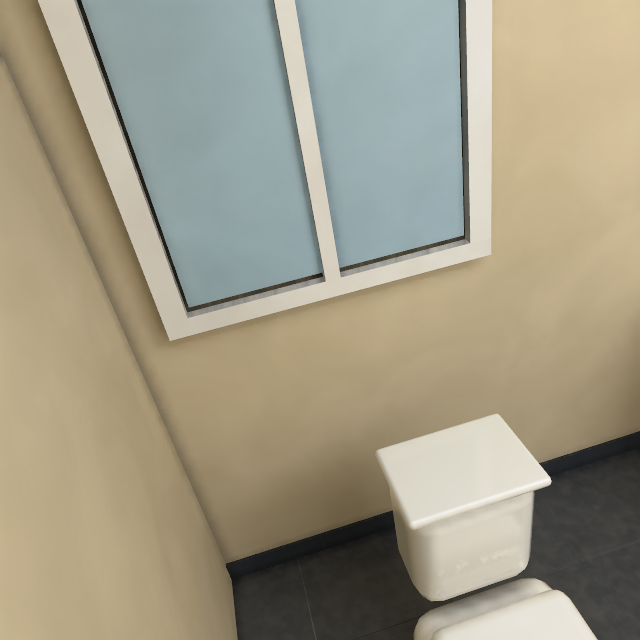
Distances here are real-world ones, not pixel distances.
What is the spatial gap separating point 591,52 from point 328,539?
170.3 centimetres

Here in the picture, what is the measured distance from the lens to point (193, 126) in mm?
1122

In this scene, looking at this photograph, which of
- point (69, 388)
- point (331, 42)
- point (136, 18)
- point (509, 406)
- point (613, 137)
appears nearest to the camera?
point (69, 388)

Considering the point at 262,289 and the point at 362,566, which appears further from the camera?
the point at 362,566

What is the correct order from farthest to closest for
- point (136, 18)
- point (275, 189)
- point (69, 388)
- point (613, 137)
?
point (613, 137), point (275, 189), point (136, 18), point (69, 388)

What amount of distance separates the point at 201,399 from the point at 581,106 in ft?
4.177

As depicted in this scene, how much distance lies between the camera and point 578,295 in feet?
5.422

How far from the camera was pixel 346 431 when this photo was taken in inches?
67.16

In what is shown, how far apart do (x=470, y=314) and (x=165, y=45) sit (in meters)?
1.069

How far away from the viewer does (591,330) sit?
1740 millimetres

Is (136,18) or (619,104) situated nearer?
(136,18)

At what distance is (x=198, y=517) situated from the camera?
164.4cm

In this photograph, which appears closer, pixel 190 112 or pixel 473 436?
pixel 190 112

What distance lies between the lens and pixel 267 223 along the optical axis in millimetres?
1264

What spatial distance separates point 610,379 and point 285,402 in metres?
1.170

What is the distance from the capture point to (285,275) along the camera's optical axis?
1.343 metres

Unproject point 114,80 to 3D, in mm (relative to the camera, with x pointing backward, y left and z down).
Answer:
(-1047, 406, -473)

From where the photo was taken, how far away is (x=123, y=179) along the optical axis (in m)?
1.127

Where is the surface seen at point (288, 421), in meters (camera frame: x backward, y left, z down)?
(-1.629, 0.097, 0.312)

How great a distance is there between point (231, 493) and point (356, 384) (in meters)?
0.551

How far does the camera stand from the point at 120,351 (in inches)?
50.27

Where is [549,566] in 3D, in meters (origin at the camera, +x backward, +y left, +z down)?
(-1.762, -0.762, 0.819)

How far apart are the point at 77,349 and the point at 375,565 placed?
1.359 metres
